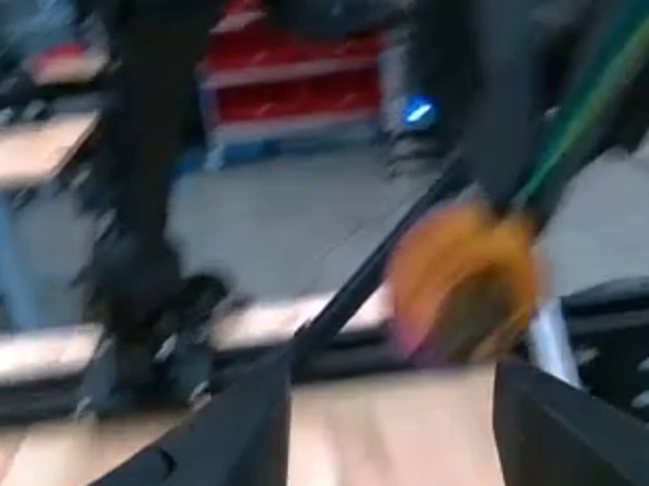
- Is pixel (364, 476) more remote from the camera than pixel (9, 122)? Answer yes or no.
= no
- camera to pixel (366, 451) distance pls
I need it in centimetres. A rough figure will do.
= 56
- Between pixel (126, 426) and pixel (15, 324), what's the distance? I need it in centimetres. A rough figure will do.
= 201
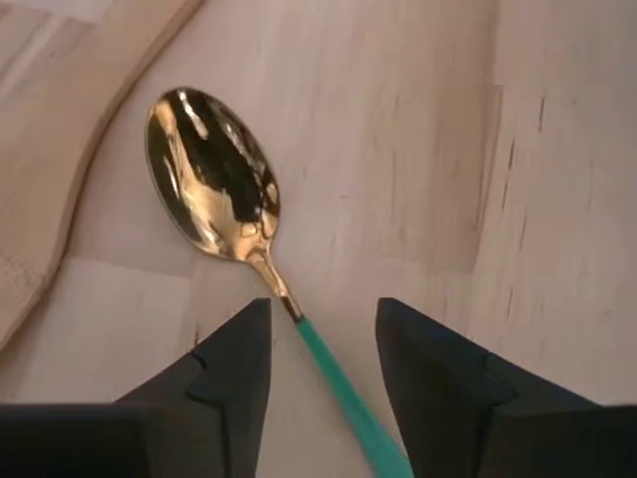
- Is pixel (374, 80) more remote from the camera than pixel (274, 379)? Answer yes or no.
= yes
- camera to pixel (202, 55) distance pls
I need it in centimetres. A rough figure will do.
= 15
- Between pixel (202, 55) and pixel (511, 61), what's the distance? I need it in centimetres. A rough figure will do.
= 12
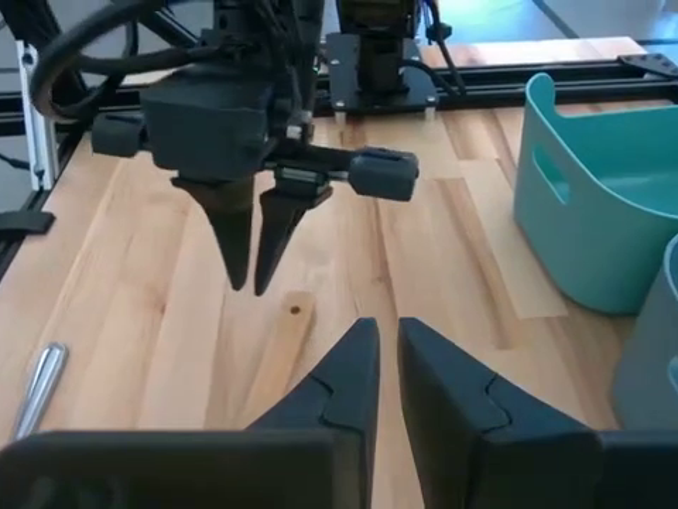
- Is pixel (540, 28) more remote from the camera than pixel (254, 347)? Answer yes or no.
= yes
- camera to pixel (544, 53) distance pls
I need it in centimetres. A rough figure will do.
= 65
- Between pixel (615, 398) and pixel (375, 301), what's the distance? I need it in centimetres. A rough figure will do.
= 18
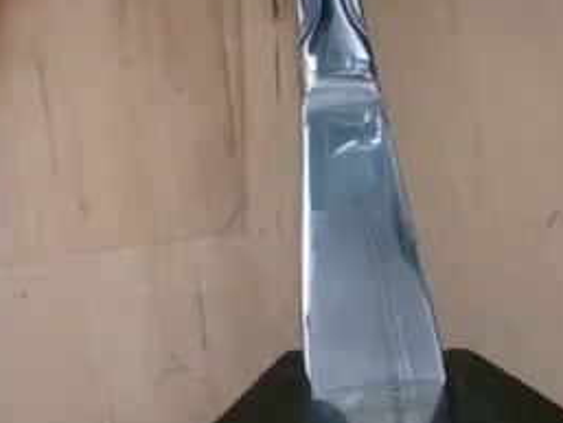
- Is pixel (443, 402) more remote from the camera than pixel (99, 281)? Answer yes or no.
= no
- camera to pixel (366, 270) distance pls
I need it in centimetres. A rough figure will do.
= 9
- Between pixel (130, 69) and pixel (366, 270), what's the distance? I need it in centimetres. A rough figure will do.
= 6
